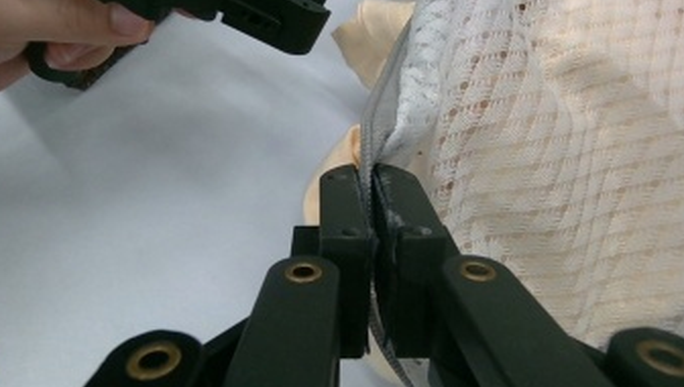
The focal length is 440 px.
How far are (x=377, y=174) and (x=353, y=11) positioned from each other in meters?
0.22

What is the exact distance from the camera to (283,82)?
0.28m

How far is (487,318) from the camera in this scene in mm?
61

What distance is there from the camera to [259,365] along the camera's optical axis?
0.05 metres

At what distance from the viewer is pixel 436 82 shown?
12.6 centimetres

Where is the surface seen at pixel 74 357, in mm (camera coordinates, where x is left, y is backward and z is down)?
(140, -228, 86)

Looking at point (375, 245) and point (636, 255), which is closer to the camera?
point (375, 245)

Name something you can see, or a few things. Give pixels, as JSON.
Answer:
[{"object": "mesh bag", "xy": [599, 129]}]

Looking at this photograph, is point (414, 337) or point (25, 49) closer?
point (414, 337)

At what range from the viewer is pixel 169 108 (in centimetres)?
29.4

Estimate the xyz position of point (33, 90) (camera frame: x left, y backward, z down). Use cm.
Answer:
(24.3, -34.3, -8.1)

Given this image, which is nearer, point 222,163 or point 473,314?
point 473,314

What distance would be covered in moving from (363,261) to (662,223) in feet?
0.38

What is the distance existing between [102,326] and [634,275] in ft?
0.79

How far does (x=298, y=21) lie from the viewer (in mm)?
190

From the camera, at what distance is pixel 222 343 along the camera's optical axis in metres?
0.07

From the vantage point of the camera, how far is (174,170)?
26.9 cm

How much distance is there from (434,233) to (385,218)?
0.036ft
